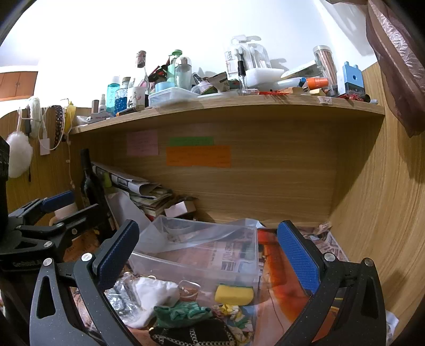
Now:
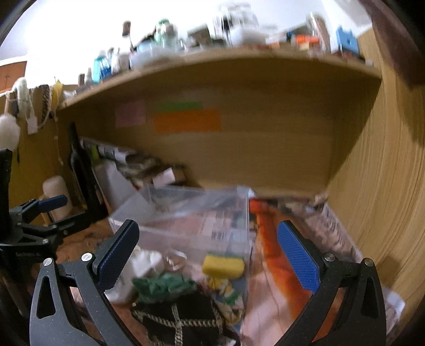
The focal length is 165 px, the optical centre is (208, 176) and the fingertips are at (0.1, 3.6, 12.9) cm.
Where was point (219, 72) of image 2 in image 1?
[232, 113]
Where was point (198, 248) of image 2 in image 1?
[210, 278]
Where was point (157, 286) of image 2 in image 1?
[177, 314]
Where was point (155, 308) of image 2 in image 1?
[173, 331]
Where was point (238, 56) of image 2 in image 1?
[253, 102]
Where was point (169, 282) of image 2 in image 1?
[188, 310]
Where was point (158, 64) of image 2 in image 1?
[176, 105]
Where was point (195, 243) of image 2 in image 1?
[206, 273]
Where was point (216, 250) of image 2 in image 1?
[226, 279]
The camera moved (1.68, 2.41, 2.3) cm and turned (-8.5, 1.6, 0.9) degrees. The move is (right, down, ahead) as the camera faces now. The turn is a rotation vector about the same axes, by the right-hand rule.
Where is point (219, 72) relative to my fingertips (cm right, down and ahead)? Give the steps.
In image 1: (232, 113)
Lens distortion: too large to triangulate
Depth by eye ≈ 25.2 cm
Right of the camera ≈ 1.9 cm
Down from the camera ≈ -18.7 cm
Offset = (right, down, depth) - fingertips = (1.9, -18.7, 25.2) - (0.1, 3.6, 12.9) = (1.8, -22.3, 12.3) cm
Between the fingers? no
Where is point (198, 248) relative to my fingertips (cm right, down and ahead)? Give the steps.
In image 1: (210, 278)
Lens distortion: too large to triangulate
Depth by eye ≈ 24.5 cm
Right of the camera ≈ -1.5 cm
Down from the camera ≈ 11.5 cm
Offset = (right, down, depth) - fingertips = (-1.5, 11.5, 24.5) - (0.1, 3.6, 12.9) = (-1.6, 7.9, 11.6) cm
Between the fingers? no
